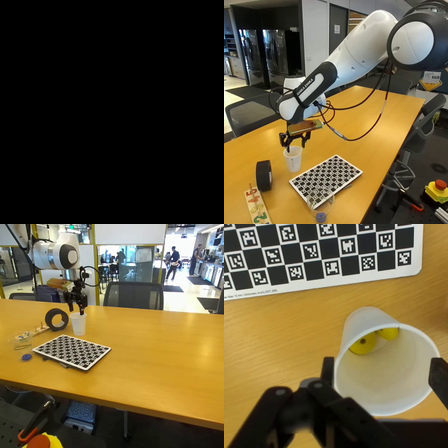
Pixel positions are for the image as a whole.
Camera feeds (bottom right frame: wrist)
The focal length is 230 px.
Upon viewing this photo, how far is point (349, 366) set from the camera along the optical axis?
0.257 meters

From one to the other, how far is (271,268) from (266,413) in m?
0.187

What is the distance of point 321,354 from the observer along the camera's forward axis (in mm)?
298

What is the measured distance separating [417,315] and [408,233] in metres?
0.096

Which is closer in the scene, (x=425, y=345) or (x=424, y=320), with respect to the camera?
(x=425, y=345)

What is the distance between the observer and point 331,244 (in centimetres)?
23.9

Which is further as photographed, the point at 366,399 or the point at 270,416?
the point at 366,399

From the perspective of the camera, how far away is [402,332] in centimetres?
26.1

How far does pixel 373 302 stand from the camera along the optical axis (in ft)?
0.892

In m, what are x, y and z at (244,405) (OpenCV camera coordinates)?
(-0.130, 0.099, 0.328)

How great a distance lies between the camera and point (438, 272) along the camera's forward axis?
26.0 centimetres

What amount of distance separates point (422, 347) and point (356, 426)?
144 millimetres

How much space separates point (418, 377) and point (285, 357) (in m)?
0.167

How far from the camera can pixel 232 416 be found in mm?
335

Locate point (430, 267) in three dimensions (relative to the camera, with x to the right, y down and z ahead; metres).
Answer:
(0.107, -0.078, 0.258)

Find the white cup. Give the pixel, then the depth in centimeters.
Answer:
(393,376), 23.9 centimeters

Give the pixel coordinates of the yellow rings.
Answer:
(366, 346)

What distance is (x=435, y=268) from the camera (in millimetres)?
258

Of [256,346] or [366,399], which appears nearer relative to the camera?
[366,399]
